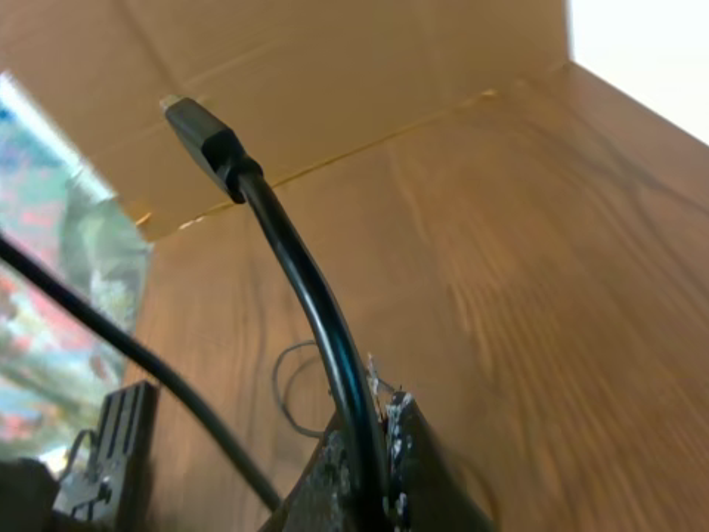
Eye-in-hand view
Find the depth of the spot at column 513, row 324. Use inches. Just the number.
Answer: 19.1
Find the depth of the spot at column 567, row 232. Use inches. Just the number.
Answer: 21.3
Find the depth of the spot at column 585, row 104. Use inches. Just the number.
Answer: 27.4
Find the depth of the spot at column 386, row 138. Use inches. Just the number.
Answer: 33.0
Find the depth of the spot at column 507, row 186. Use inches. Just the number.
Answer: 24.9
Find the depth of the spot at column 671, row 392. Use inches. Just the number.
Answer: 15.1
